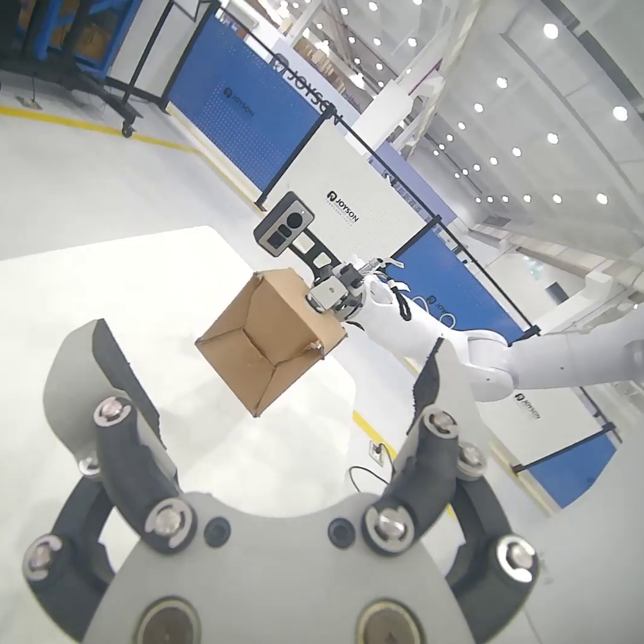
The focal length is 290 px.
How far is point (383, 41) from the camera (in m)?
5.028
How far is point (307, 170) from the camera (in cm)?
289.2
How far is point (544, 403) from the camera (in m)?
2.893
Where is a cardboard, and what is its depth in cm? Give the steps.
Location: (269, 336)
Edge pixels: (234, 299), (302, 374)
Size in the image = √((302 - 234)² + (374 - 299)²) = 101 px
Real size ≈ 7.5 cm
Distance = focal length × real size / size in the image = 290 × 7.5 / 101 = 21.5 cm
